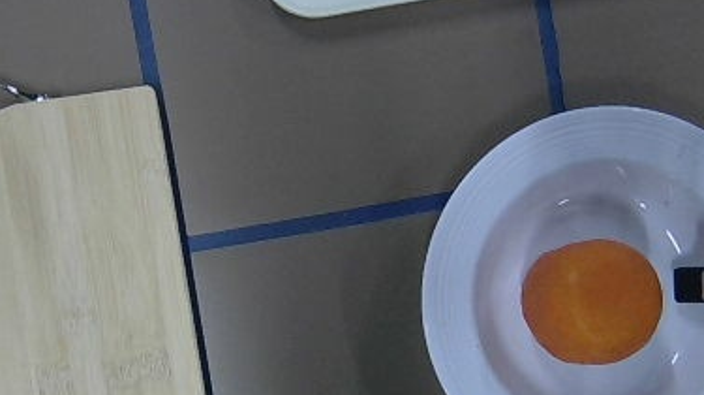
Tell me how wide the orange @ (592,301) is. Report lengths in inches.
3.0 in

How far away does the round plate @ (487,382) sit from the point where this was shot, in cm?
50.8 cm

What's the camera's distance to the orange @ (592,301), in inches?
18.3 in

